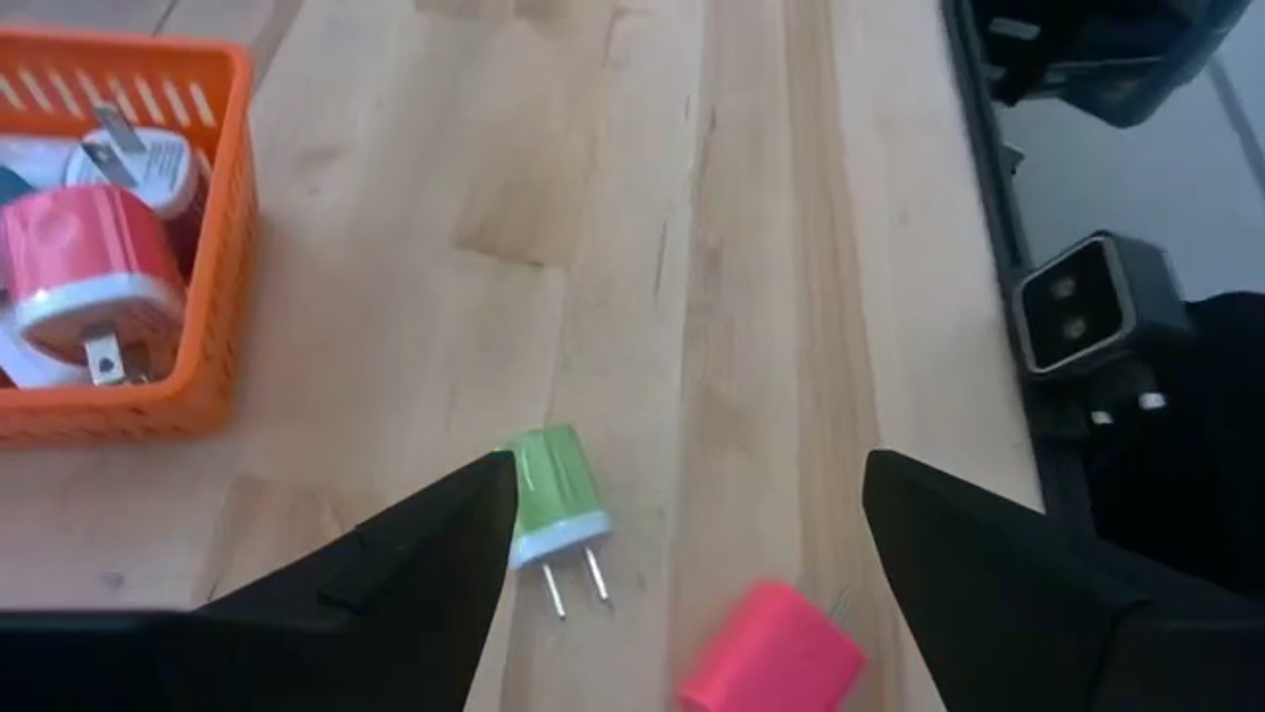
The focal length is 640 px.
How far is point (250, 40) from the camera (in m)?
0.258
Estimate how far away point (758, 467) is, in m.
0.218
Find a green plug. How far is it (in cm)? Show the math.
Position in the image: (552, 495)
Edge pixels: (560, 426), (560, 620)
Apparent size = 620 - 426 = 194 px
Physical size ~ 5.7 cm
Depth = focal length * physical size / apparent size = 640 * 5.7 / 194 = 18.8 cm
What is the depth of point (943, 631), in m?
0.085
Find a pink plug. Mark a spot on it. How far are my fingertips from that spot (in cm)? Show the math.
Where the fingertips would meet: at (697, 474), depth ~ 11.0 cm
Pink plug: at (775, 649), depth ~ 16.3 cm
Ahead = object depth - fingertip depth = 16.3 - 11.0 = 5.3 cm
Right of the fingertips ~ 2.5 cm
Down from the fingertips ~ 5.4 cm
Total distance = sqrt(ahead**2 + right**2 + down**2) = sqrt(5.3**2 + 2.5**2 + 5.4**2) = 8.0 cm
